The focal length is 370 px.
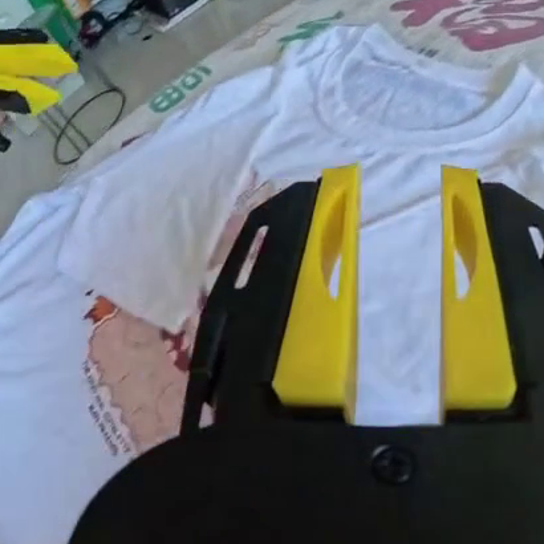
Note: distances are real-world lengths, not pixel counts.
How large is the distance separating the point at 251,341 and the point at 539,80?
0.32m

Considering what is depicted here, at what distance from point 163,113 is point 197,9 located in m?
1.58

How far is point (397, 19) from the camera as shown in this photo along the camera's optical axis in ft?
1.11

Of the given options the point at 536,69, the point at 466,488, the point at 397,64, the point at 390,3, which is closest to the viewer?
the point at 466,488

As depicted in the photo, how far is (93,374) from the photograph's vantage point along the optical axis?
0.30 metres

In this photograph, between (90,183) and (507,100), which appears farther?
(90,183)

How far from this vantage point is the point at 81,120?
4.932 feet

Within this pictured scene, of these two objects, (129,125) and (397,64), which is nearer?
(397,64)

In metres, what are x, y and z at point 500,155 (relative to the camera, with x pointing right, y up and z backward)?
(0.162, 0.080, -0.223)

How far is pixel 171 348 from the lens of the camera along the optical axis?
0.28 metres

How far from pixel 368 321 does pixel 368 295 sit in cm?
1.7

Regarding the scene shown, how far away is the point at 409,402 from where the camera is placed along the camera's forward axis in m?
0.20

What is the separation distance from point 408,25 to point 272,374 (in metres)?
0.41

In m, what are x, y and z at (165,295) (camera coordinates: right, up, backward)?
(-0.085, -0.020, -0.305)

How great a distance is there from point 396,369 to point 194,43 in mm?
1613

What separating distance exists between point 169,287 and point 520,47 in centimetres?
38.1

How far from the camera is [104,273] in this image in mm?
346

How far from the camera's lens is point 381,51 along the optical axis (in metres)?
0.32

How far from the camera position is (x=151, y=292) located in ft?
1.02

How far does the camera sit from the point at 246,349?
0.08 meters

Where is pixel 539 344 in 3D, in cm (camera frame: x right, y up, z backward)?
(4.9, -1.7, -5.9)

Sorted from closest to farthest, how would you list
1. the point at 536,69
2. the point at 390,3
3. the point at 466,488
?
the point at 466,488, the point at 536,69, the point at 390,3

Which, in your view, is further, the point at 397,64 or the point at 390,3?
the point at 390,3
